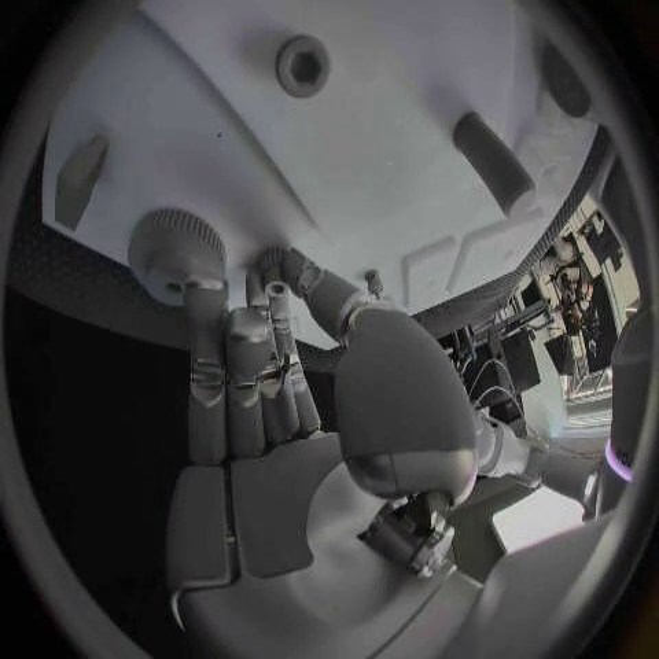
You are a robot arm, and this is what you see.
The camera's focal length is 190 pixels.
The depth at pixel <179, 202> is 0.07 m.
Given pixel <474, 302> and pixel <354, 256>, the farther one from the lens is pixel <474, 302>.
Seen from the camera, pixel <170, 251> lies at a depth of 0.07 m.
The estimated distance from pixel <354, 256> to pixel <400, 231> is 0.04 m.
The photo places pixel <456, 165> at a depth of 0.06 m.
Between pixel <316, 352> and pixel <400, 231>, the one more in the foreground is pixel <400, 231>.
